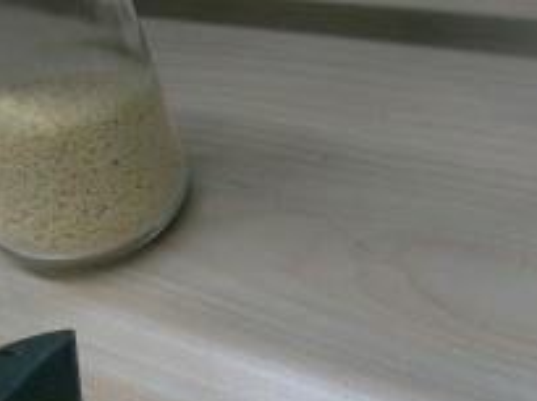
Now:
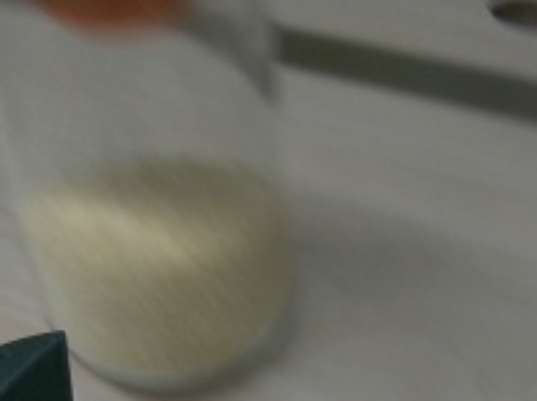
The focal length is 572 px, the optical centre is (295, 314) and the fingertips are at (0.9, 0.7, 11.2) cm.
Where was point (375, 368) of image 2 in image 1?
[265, 247]
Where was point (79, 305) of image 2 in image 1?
out of view
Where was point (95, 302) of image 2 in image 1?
out of view
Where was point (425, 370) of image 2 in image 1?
[309, 246]
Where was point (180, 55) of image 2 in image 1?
out of view
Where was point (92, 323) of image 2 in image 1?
out of view
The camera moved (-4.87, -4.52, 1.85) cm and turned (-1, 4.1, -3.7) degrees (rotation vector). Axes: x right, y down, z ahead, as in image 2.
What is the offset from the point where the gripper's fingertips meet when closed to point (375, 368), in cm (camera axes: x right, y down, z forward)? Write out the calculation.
In image 1: (265, 247)
Lens distortion: small
With the camera's turn undone = (265, 247) rotated by (1, -4.1, 3.7) degrees = (228, 233)
Shift in x = 228 - 375 = -147 px
Pixels from centre = 228 - 295 = -67 px
Depth = (focal length * move right - pixels from centre * move ahead) / shift = (572 * (-4.87) - (-67) * 1.85) / (-147) = (-2785.64 - (-123.95)) / (-147) = -2661.69 / (-147) = 18.1 cm
Right of the camera = (x - centre x) * depth / focal length = (375 - 295) * 18.1 / 572 = 2.5 cm
Down from the camera = (y - centre y) * depth / focal length = (368 - 314) * 18.1 / 572 = 1.7 cm
Offset = (right, down, depth) - fingertips = (2.5, 1.7, 18.1) - (0.9, 0.7, 11.2) = (1.6, 1.0, 6.9) cm
Is that point where the fingertips would close? no
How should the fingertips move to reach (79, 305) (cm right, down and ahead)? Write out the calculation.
In image 1: out of view, so can't triangulate
Depth ≈ 15.1 cm
Right of the camera = (x - centre x) * depth / focal length = (79 - 295) * 15.1 / 572 = -5.7 cm
Down from the camera = (y - centre y) * depth / focal length = (305 - 314) * 15.1 / 572 = -0.2 cm
Offset = (right, down, depth) - fingertips = (-5.7, -0.2, 15.1) - (0.9, 0.7, 11.2) = (-6.6, -0.9, 3.9) cm
Is that point where the fingertips would close? no
